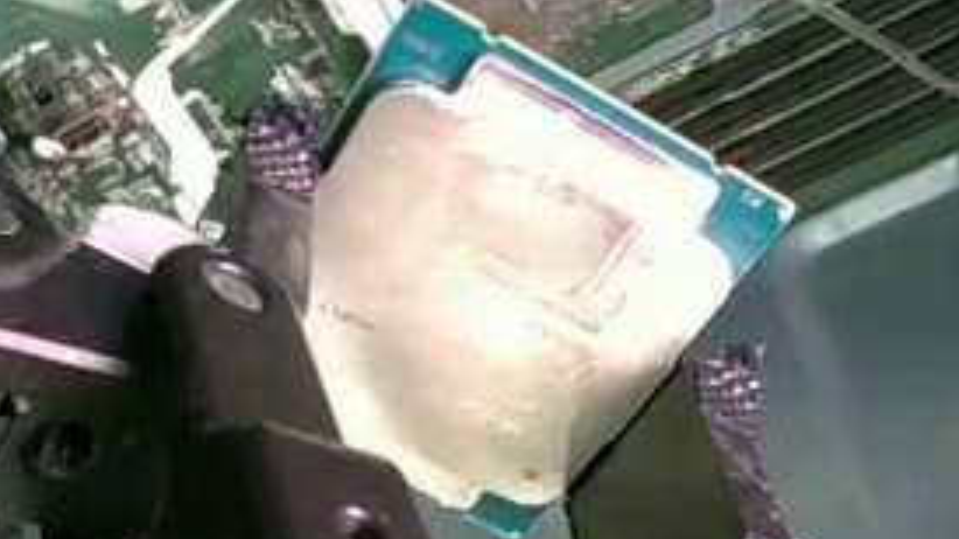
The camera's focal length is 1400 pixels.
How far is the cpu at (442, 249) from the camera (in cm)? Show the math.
Actual size: about 4.1 cm
Opposite edges: (324, 180), (659, 377)
Size in the image = sqrt((659 - 324)^2 + (377 - 180)^2) = 389 px
Depth = focal length * actual size / size in the image = 1400 * 4.1 / 389 = 14.8 cm
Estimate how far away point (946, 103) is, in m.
0.312
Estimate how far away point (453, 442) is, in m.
0.154
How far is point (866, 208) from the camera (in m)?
0.326
